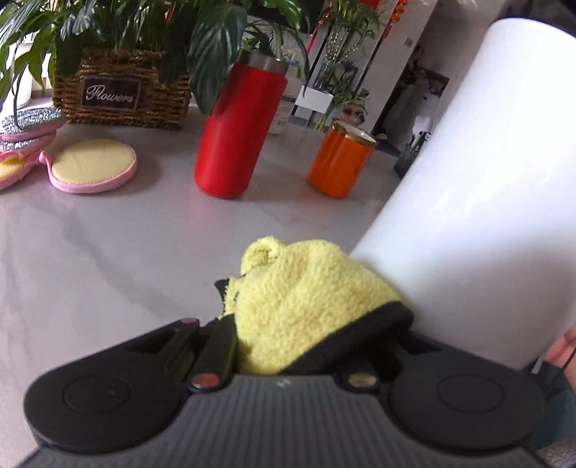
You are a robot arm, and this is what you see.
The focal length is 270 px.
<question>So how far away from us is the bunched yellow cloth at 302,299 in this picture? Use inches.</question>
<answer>3.2 inches</answer>
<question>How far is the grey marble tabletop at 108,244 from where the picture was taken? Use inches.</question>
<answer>7.4 inches</answer>
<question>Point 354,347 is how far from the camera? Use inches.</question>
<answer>2.8 inches</answer>
